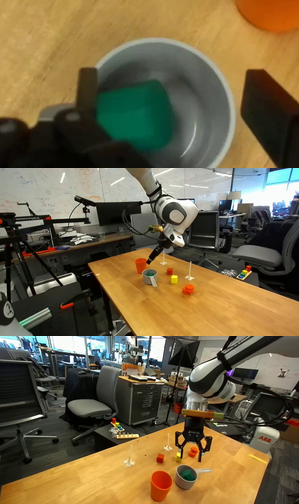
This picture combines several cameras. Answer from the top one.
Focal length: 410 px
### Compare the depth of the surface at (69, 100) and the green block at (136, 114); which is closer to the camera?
green block at (136, 114)

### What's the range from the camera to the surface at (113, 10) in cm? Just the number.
30.6

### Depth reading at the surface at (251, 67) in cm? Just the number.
30.1

